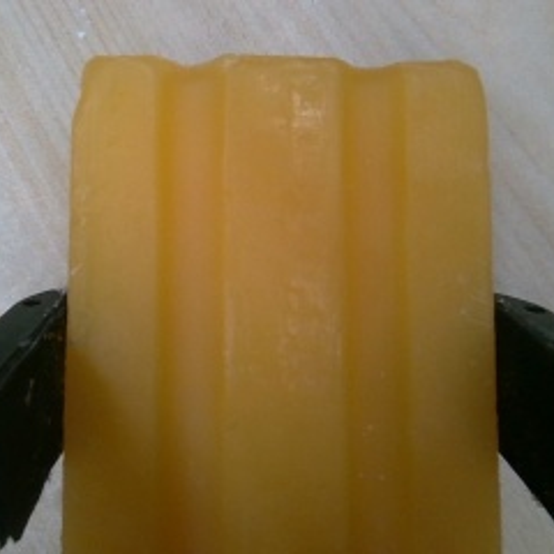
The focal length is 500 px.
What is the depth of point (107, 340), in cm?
7.2
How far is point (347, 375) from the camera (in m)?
0.071
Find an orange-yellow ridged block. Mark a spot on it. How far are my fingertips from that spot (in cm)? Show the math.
Where the fingertips would meet: pixel (262, 305), depth: about 11.2 cm
Orange-yellow ridged block: pixel (280, 418), depth: about 6.9 cm
Ahead = object depth - fingertip depth = 6.9 - 11.2 = -4.3 cm
Right of the fingertips: about -0.1 cm
Down from the fingertips: about 1.3 cm
Straight-line distance = sqrt(ahead^2 + right^2 + down^2) = sqrt((-4.3)^2 + (-0.1)^2 + 1.3^2) = 4.5 cm
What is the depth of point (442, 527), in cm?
7.6
